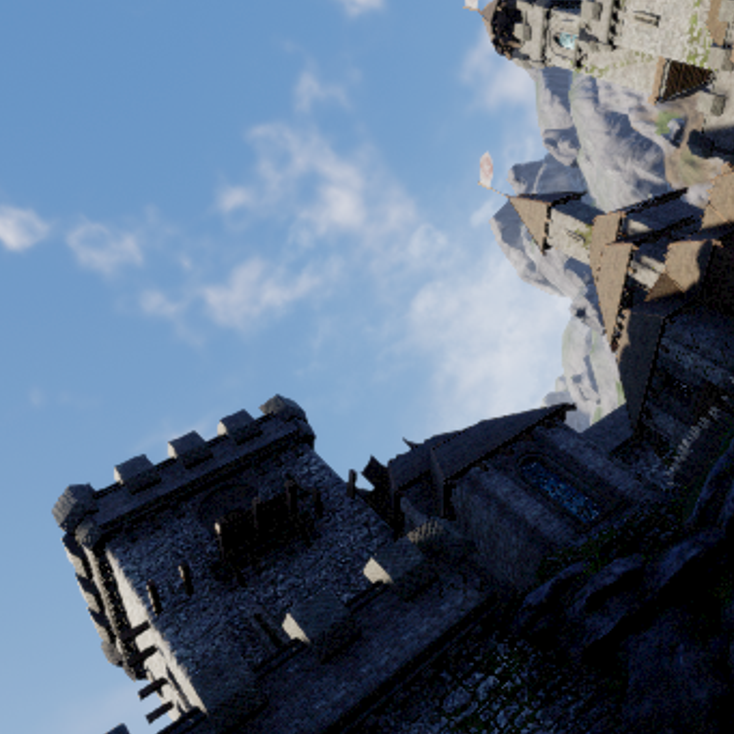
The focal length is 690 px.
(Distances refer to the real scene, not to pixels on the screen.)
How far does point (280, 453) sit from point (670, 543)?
20.1 m

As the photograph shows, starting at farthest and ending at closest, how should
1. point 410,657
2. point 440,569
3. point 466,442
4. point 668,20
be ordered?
point 668,20 > point 466,442 > point 440,569 > point 410,657

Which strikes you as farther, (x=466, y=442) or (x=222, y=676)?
(x=466, y=442)

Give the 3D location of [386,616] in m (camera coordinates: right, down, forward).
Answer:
(0.82, 7.55, 22.00)

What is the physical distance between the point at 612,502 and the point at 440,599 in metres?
7.78

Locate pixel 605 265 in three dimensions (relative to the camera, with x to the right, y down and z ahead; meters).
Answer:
(14.79, -6.27, 40.08)

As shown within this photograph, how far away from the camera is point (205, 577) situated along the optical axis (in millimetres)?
30940

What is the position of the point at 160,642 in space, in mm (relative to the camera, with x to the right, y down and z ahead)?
(-7460, 10352, 29200)

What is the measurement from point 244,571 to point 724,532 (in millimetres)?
19498

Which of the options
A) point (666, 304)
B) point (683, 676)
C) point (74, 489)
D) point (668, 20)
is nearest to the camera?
point (683, 676)

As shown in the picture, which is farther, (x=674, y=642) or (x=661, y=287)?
(x=661, y=287)

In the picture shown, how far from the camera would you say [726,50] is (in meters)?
40.7

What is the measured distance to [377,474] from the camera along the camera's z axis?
1420 inches

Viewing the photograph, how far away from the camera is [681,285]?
105 ft

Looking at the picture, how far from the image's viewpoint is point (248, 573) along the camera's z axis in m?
30.9

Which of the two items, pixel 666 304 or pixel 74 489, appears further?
pixel 74 489

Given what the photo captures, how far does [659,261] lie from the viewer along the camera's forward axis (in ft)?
116

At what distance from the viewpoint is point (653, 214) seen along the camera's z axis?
133 feet

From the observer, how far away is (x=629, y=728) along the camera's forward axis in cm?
1885

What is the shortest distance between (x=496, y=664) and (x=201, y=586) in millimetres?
14185

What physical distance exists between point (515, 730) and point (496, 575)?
454 centimetres

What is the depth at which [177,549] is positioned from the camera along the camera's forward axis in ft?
106

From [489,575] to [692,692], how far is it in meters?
6.84
